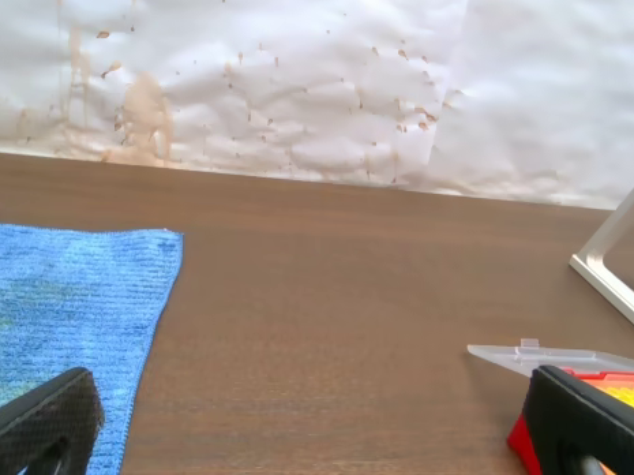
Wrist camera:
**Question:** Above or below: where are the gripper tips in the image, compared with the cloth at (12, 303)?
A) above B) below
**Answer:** B)

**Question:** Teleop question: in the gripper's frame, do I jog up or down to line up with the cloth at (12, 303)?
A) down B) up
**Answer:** A)

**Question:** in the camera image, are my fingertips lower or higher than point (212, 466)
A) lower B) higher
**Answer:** B)

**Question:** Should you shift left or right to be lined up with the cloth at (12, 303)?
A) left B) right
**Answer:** A)

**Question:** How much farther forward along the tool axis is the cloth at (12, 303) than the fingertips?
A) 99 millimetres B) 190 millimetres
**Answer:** B)

